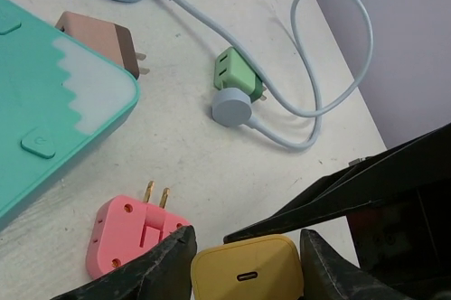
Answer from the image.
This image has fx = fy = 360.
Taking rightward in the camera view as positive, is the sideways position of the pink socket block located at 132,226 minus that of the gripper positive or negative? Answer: negative
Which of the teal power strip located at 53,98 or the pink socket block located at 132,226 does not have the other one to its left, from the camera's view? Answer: the teal power strip
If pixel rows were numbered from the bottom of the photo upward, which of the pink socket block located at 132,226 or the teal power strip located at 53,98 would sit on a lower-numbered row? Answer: the pink socket block
